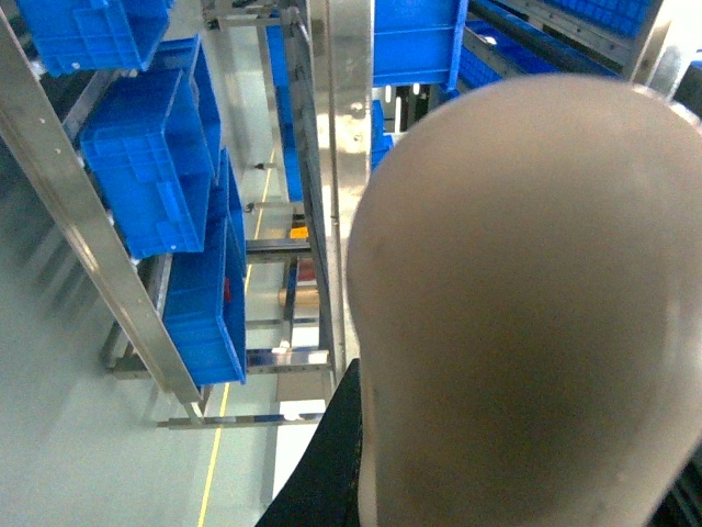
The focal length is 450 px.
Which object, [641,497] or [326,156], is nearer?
[641,497]

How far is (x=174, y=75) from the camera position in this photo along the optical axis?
1.08 metres

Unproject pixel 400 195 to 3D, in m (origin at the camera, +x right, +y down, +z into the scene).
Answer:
(0.005, -0.010, 0.060)

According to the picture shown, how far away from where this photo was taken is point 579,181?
0.05m

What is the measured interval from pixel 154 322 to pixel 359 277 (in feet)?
3.84

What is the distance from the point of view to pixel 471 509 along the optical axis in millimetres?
60

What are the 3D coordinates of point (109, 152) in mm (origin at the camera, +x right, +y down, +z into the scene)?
(-495, -237, 856)

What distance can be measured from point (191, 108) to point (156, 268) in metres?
0.45

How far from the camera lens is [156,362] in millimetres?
1222

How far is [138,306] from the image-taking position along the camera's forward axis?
1059 millimetres

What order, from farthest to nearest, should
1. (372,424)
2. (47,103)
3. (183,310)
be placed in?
(183,310)
(47,103)
(372,424)

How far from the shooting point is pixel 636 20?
2.667 ft

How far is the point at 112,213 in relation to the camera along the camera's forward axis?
962 mm

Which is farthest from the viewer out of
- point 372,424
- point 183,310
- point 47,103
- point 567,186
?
point 183,310

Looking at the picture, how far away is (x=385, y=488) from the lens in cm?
6.7

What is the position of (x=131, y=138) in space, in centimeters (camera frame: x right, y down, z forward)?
(-44.9, -26.1, 85.1)

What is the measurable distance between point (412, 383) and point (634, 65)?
89.6 centimetres

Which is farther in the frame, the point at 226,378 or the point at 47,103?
the point at 226,378

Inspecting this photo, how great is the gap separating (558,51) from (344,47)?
0.64 metres

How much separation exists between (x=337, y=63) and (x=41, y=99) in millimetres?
486

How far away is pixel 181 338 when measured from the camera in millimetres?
1218

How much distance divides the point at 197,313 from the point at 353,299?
1222 millimetres

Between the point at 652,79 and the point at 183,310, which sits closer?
the point at 652,79
